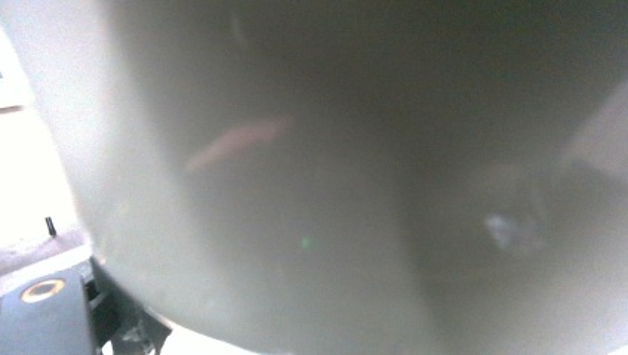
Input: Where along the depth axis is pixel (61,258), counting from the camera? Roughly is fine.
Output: 144 centimeters.
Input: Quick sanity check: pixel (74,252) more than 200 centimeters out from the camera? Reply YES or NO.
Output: NO.
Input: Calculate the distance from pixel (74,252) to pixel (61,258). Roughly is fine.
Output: 5 centimeters.
